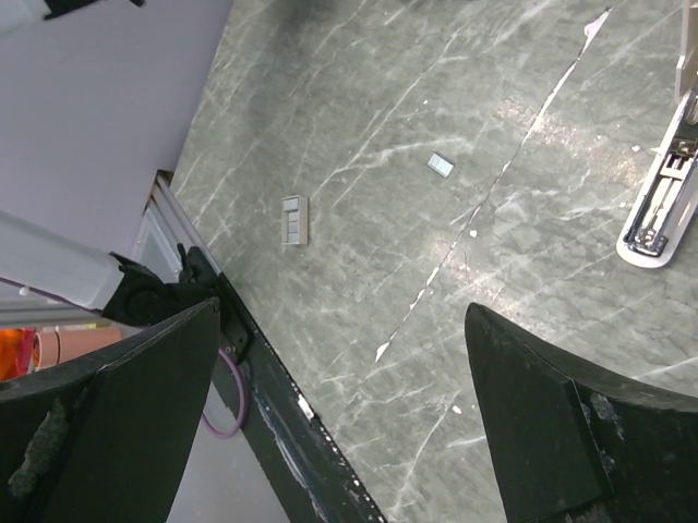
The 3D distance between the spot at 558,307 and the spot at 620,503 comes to 9.9 in.
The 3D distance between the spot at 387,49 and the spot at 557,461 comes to 16.1 in.
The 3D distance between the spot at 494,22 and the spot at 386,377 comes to 12.4 in.
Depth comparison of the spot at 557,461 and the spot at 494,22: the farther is the spot at 494,22.
